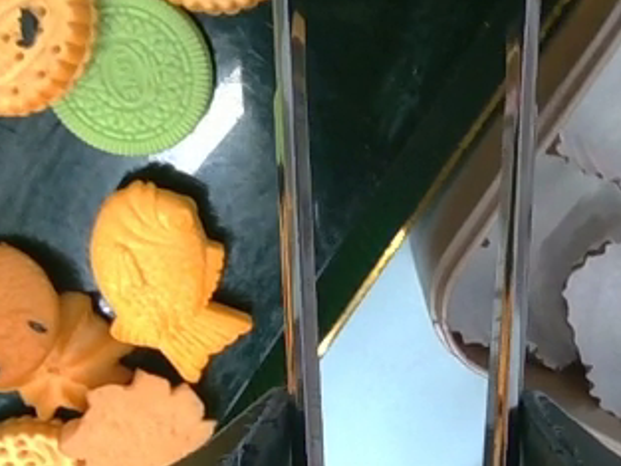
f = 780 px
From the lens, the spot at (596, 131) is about 213 mm away.
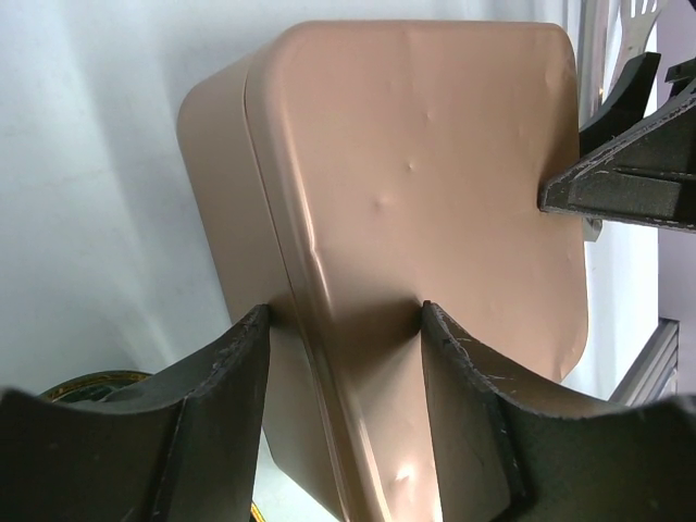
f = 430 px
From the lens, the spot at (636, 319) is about 529 mm away.
